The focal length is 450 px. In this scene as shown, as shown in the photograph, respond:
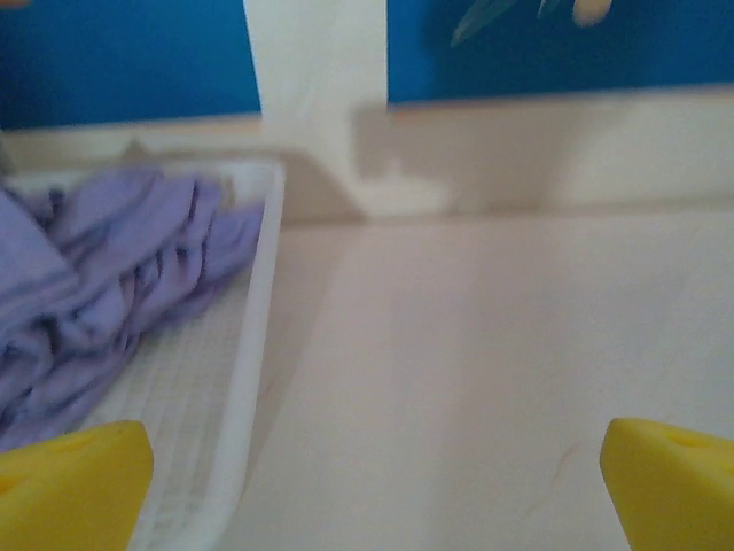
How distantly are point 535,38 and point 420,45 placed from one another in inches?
4.25

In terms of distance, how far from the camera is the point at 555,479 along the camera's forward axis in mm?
273

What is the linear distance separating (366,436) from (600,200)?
404 millimetres

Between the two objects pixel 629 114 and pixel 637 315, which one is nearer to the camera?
pixel 637 315

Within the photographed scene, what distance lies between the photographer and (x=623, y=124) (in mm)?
472

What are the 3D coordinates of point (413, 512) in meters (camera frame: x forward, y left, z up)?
(0.260, -0.027, -0.138)

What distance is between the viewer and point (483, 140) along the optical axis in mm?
471

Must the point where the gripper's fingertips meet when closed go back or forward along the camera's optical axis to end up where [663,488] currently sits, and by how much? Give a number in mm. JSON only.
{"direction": "back", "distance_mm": 18}

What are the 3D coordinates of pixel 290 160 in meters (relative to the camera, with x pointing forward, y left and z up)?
(0.468, 0.080, 0.119)

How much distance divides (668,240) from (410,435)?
0.365 metres

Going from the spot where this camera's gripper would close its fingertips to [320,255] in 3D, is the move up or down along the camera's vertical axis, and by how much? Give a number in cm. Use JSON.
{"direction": "up", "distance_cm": 5.5}

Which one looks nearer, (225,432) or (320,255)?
(225,432)

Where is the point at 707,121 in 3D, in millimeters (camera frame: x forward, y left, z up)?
(477, -363, 164)

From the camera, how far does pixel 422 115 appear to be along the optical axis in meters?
0.451

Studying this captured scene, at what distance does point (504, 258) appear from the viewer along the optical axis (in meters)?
0.454

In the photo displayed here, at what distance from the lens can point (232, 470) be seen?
0.566 ft

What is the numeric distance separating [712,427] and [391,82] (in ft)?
1.237

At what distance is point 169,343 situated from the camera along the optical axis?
14.46 inches

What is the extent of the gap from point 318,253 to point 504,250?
0.192 m

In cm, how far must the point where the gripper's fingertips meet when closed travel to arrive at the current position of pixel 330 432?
22.3

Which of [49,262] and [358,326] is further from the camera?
[358,326]

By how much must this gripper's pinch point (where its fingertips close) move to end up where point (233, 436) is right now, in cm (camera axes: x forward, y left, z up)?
(9.1, 5.7, -3.1)

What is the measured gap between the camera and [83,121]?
42.8cm

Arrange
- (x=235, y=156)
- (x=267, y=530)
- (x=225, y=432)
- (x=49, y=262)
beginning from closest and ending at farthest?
(x=225, y=432), (x=267, y=530), (x=49, y=262), (x=235, y=156)

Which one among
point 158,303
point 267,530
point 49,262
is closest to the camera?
point 267,530

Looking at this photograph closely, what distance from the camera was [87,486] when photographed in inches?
2.99

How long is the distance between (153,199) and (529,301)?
12.92 inches
